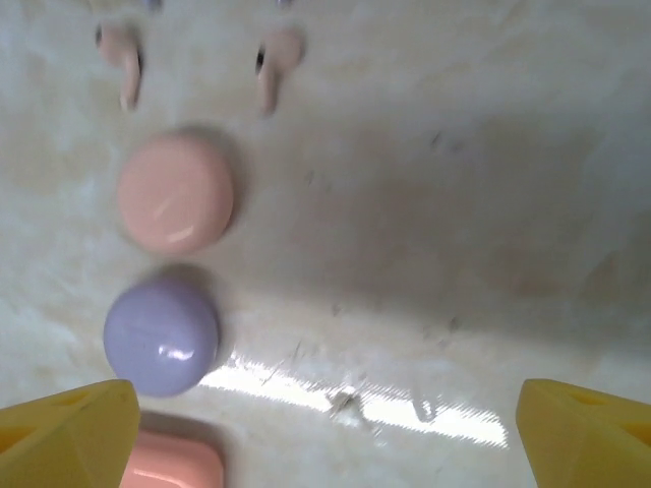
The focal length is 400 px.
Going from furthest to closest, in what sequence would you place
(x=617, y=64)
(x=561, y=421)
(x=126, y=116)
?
(x=126, y=116) > (x=617, y=64) > (x=561, y=421)

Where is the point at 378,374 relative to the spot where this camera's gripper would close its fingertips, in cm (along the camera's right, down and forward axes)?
(2.1, 1.6, 6.8)

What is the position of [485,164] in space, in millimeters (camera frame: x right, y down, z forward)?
(60, -32, 150)

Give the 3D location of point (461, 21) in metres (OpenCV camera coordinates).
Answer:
(0.051, -0.086, 0.150)

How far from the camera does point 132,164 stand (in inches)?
6.38

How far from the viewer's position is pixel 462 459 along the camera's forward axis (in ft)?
0.513

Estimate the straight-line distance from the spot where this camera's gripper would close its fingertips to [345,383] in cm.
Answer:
7.4

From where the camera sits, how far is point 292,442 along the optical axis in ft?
0.559

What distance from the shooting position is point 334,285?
0.164 m

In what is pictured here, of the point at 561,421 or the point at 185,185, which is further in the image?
the point at 185,185

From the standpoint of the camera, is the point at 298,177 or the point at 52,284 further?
the point at 52,284

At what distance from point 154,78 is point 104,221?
6.8 cm

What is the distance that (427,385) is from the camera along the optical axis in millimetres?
158

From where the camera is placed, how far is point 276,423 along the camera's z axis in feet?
0.562

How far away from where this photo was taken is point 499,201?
0.150m

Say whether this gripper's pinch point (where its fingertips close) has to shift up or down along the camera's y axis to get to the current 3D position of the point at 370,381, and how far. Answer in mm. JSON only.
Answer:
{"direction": "down", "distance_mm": 19}

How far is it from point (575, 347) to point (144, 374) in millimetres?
167

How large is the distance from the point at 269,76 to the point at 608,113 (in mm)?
127

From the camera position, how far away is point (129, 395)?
91 mm

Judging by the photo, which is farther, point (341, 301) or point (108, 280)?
point (108, 280)

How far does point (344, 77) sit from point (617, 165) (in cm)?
10.6

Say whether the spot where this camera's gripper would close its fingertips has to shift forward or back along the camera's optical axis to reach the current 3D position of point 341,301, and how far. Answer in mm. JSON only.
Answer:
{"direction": "forward", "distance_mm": 70}

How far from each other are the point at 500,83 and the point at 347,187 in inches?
2.71

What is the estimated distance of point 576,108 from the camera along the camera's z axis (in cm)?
14.3

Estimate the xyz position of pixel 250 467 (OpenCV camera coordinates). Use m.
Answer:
(-0.033, 0.096, 0.175)

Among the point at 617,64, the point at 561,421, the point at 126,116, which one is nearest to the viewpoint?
the point at 561,421

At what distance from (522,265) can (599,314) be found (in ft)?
0.105
